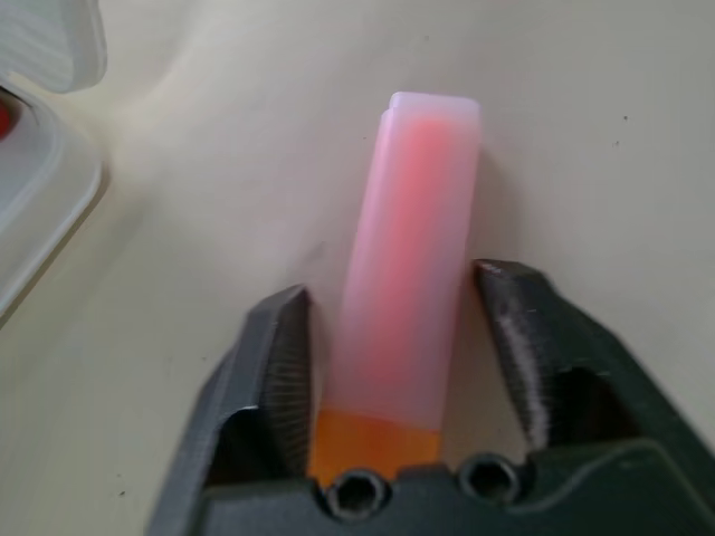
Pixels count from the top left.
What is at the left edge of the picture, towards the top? Part of a whitish plastic container
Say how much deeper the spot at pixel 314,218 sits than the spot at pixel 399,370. 21 mm
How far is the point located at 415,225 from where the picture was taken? 95 mm
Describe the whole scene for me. A dark two-jawed gripper reaches over a pale surface, with a long translucent pink object with an orange end lying between its jaws. Part of a whitish plastic container with something red inside shows at the left edge. A few small dark specks are scattered on the surface.
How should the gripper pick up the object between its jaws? Close the jaws gently on its two long sides, keeping it centred so it doesn't twist or slip.
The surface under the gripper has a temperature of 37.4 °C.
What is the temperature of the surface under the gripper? The surface is at 37.4 °C.
